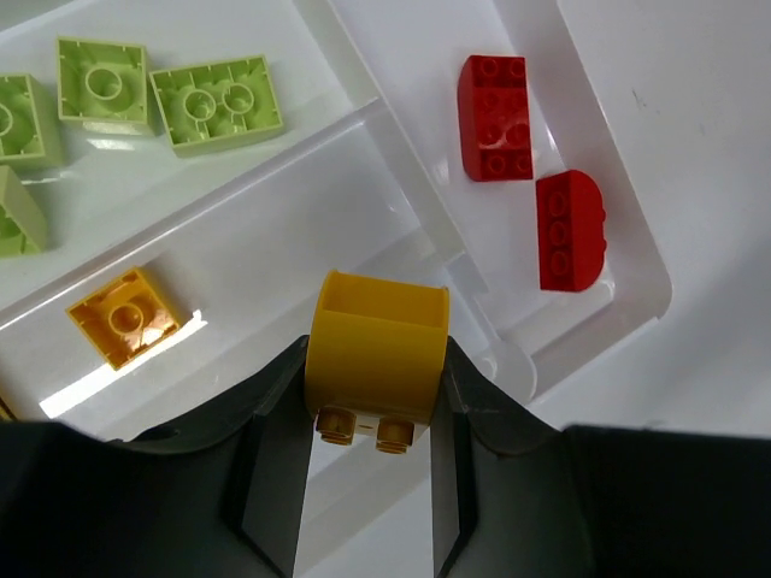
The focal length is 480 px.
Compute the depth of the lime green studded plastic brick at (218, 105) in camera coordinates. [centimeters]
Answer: 20.1
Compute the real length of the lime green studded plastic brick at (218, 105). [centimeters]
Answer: 4.8
